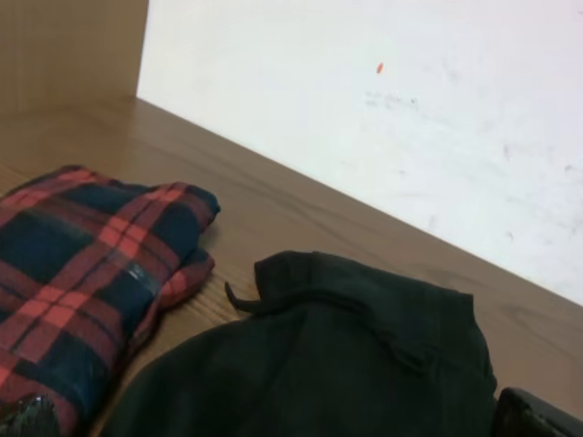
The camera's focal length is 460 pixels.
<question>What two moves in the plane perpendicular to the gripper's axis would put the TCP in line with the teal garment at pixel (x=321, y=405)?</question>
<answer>Right 3.1 cm, then down 11.3 cm</answer>
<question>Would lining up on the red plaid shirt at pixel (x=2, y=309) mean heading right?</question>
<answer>No</answer>
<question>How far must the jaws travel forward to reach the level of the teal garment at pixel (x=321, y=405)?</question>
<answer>11.8 cm</answer>
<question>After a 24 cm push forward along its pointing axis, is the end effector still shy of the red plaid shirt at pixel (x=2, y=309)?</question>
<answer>No</answer>
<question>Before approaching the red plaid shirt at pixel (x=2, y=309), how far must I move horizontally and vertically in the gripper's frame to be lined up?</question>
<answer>Left 13.8 cm, then down 5.9 cm</answer>
